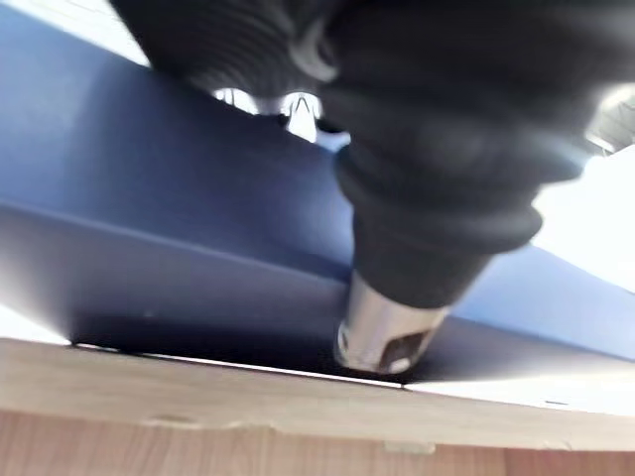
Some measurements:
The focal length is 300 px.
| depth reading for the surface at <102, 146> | 6.9 cm |
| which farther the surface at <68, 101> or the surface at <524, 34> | the surface at <68, 101> |
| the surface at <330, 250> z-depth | 8.6 cm |
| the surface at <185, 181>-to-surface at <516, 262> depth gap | 6.1 cm |
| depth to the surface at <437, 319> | 8.2 cm |
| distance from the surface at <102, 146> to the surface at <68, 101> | 1.5 cm |
